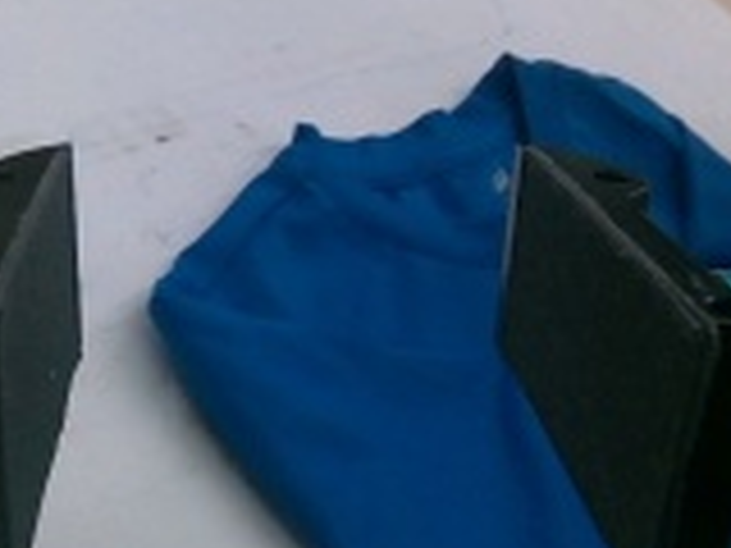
3D dist the spot at (541, 116) to the spot at (203, 125) = 143 millimetres.
3D dist the spot at (427, 344) to the spot at (335, 89) = 118 millimetres.
3D dist the spot at (454, 230) to the spot at (89, 326) = 130 millimetres.
depth to the spot at (427, 344) = 283 millimetres.
